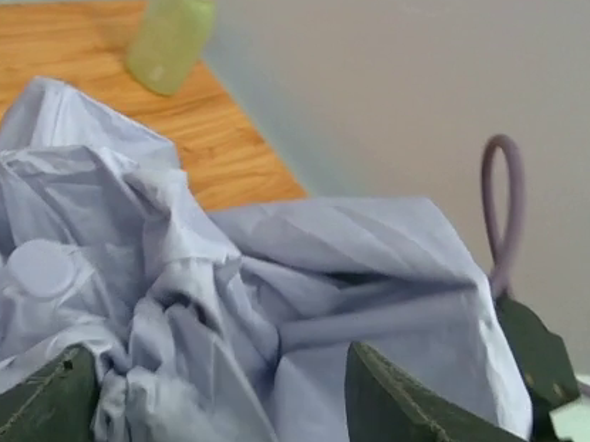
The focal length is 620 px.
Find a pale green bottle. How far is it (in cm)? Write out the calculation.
Pixel: (178, 19)
Opposite edges: (148, 2), (211, 29)
Apparent size = √((211 - 148)² + (29 - 2)²) = 69 px
Actual size ≈ 8.2 cm
Depth = focal length × actual size / apparent size = 620 × 8.2 / 69 = 73.7 cm
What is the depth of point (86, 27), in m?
0.809
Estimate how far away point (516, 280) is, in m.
0.764
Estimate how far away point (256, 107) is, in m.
0.944
